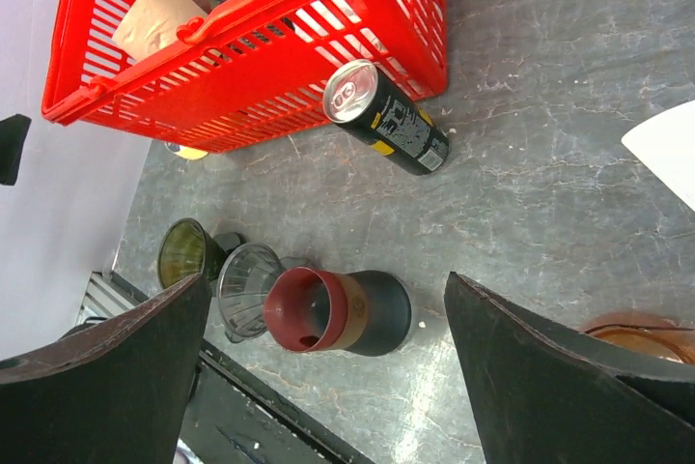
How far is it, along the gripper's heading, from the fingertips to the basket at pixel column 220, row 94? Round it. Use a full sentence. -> Along where the gripper points, the separation between its tips and the basket at pixel column 220, row 94 is 12 inches.
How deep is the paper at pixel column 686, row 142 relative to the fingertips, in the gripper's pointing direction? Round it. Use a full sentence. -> The forward distance from the fingertips along the approach axis to the paper at pixel column 686, row 142 is 7 inches.
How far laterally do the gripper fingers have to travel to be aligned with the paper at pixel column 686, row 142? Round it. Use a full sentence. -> The side offset from the fingertips to the paper at pixel column 686, row 142 works out to 11 inches to the right.
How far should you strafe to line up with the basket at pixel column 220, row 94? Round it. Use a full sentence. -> Centering the tool tip on the basket at pixel column 220, row 94 calls for a sideways translation of 4 inches to the left.
